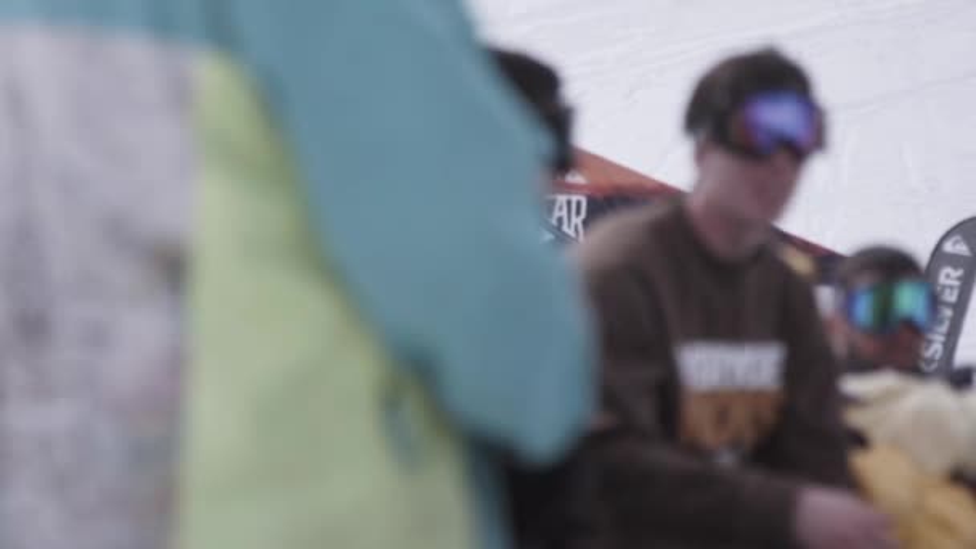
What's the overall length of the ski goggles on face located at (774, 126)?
Around 0.16 metres long.
